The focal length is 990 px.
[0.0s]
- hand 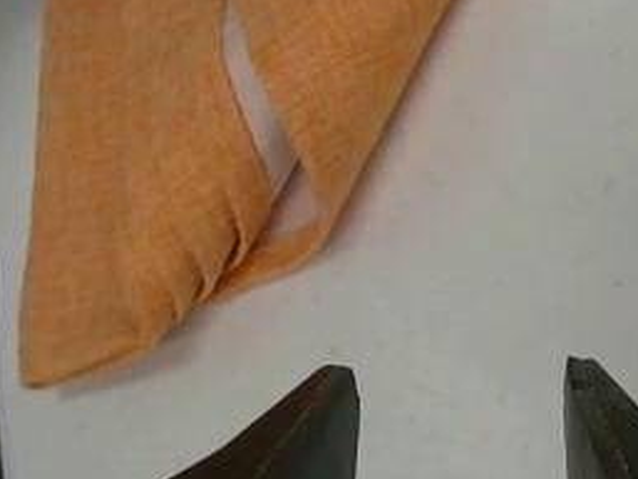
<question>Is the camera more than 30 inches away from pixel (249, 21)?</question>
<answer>no</answer>
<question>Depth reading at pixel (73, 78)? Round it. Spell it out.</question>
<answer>seventeen inches</answer>
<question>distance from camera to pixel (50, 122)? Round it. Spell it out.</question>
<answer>eighteen inches</answer>
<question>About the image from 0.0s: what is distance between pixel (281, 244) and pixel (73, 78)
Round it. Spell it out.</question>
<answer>six inches</answer>
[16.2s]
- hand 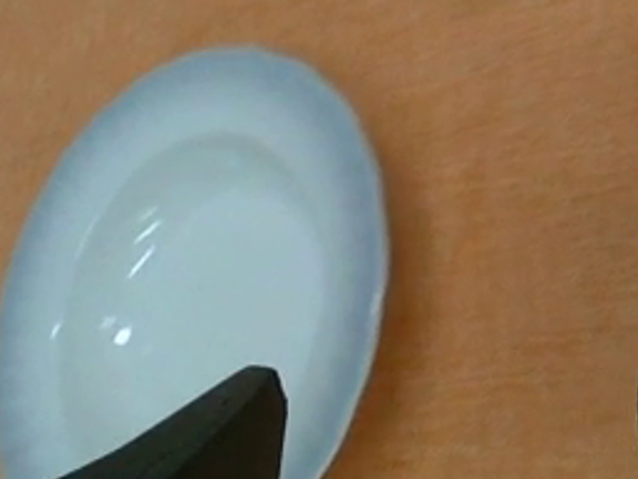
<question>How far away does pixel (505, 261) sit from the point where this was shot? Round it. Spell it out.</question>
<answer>eleven inches</answer>
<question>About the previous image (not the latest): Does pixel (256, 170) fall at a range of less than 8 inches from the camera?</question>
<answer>no</answer>
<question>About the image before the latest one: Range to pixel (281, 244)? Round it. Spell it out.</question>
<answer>fourteen inches</answer>
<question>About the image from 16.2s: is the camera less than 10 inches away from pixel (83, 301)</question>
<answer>no</answer>
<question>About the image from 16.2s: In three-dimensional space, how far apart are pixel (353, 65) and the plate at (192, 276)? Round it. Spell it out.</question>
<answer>four inches</answer>
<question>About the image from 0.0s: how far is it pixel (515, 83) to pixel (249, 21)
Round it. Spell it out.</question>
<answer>four inches</answer>
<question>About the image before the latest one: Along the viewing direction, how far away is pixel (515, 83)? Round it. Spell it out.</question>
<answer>twelve inches</answer>
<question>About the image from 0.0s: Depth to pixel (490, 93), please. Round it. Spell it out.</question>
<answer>twelve inches</answer>
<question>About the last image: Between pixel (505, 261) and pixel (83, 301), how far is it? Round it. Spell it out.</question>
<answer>seven inches</answer>
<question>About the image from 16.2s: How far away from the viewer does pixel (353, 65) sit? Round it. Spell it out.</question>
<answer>fourteen inches</answer>
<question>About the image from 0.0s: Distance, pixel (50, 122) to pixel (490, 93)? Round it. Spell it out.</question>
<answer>nine inches</answer>
